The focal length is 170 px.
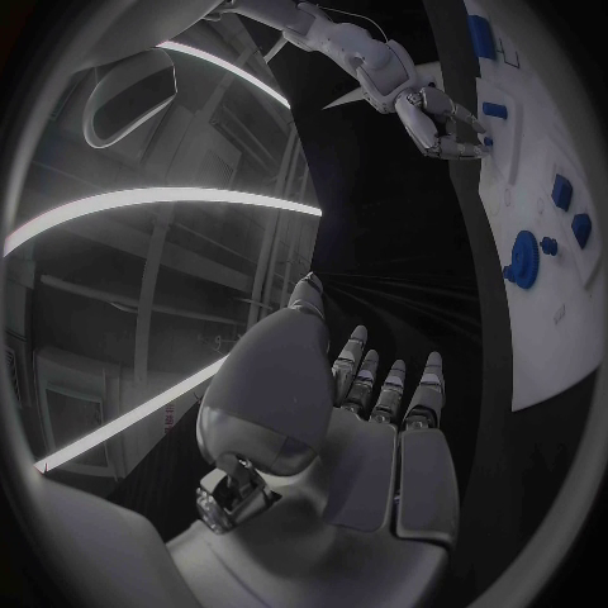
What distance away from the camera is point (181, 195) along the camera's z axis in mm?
1024
